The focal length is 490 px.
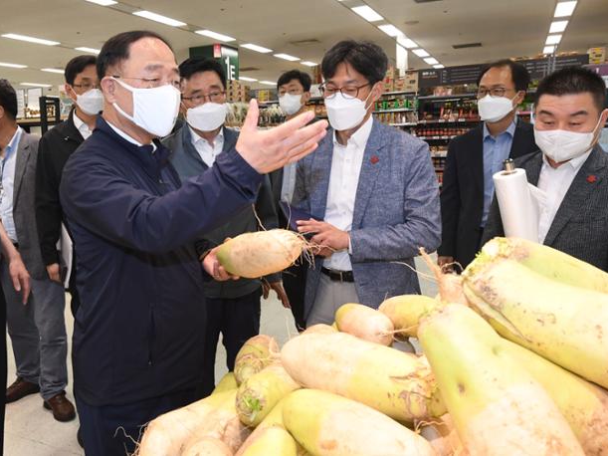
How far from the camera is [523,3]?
10.7 meters

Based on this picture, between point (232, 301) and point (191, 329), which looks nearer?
point (191, 329)

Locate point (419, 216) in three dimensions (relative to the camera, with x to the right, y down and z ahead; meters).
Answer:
(0.46, -0.05, 1.97)

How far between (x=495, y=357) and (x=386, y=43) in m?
16.2

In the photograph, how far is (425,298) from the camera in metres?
1.05

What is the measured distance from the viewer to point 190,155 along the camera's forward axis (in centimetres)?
248

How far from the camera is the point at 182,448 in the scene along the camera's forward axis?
920 millimetres

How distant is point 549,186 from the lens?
2003mm

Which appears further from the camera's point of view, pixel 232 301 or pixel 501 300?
pixel 232 301

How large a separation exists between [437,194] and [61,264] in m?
2.33

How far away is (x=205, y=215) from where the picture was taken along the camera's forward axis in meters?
1.11

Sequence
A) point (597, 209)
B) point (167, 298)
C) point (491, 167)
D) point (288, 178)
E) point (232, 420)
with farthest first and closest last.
point (491, 167), point (288, 178), point (597, 209), point (167, 298), point (232, 420)

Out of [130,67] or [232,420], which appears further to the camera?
[130,67]

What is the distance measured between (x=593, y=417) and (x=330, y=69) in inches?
68.6

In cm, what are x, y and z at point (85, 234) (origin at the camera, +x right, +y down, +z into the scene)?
(-61, 2, 136)

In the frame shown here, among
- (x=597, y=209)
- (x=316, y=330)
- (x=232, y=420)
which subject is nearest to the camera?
(x=232, y=420)

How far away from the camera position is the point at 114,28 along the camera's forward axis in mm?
11631

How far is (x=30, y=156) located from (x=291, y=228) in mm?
1971

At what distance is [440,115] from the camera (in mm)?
9149

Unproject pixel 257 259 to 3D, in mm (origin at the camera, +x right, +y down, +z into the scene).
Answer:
(-130, 87, 1368)

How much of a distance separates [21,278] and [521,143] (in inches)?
117

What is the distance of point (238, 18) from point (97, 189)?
36.7 ft

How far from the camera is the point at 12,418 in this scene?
10.1ft
